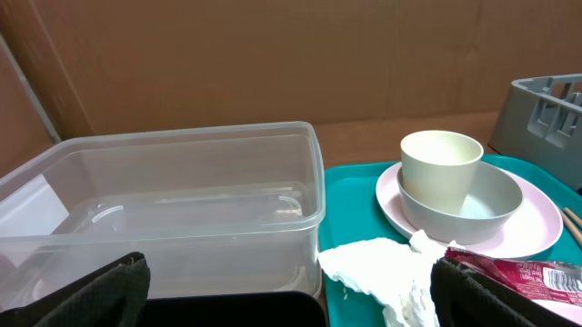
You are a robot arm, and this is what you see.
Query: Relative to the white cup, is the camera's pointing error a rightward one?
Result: No.
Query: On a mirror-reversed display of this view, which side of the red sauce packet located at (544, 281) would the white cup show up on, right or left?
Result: Right.
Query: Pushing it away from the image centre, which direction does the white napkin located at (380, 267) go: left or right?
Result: Right.
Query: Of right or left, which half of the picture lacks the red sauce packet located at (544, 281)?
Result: Left.
